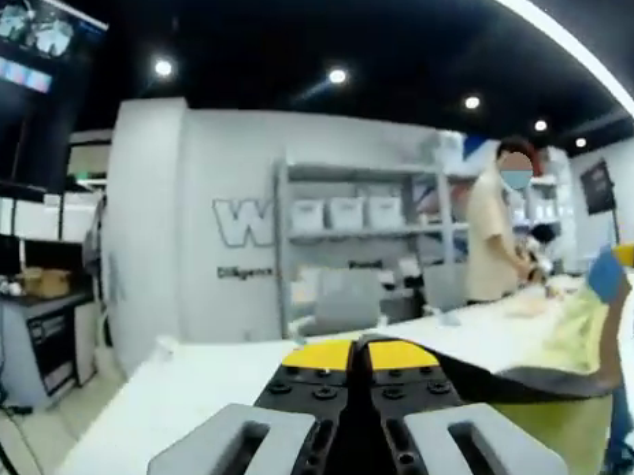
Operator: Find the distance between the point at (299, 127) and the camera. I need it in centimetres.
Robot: ~296.7 cm
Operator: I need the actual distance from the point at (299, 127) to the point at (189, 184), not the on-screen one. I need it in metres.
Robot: ~1.289 m
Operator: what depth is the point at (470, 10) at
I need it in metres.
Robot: ~1.721 m
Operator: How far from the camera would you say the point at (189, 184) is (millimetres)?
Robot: ~2625 mm
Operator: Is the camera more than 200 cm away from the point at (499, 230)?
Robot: no
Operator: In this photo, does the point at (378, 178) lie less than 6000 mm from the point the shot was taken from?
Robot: yes
